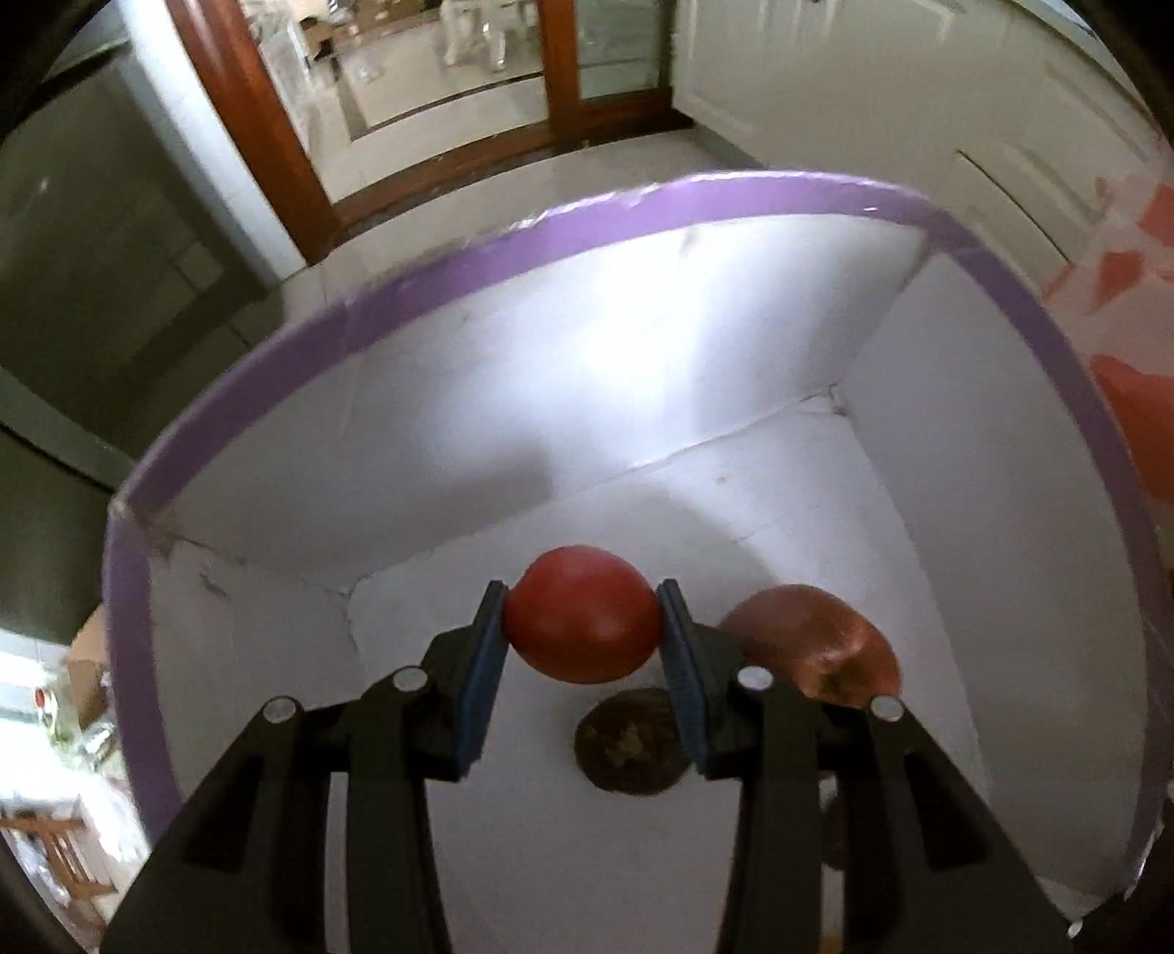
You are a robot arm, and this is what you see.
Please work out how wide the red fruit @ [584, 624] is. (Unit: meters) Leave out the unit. 0.036
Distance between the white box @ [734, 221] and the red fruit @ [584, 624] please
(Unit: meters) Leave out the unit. 0.103
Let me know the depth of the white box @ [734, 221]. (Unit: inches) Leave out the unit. 3.7
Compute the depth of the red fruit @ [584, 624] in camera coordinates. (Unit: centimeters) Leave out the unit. 9.8
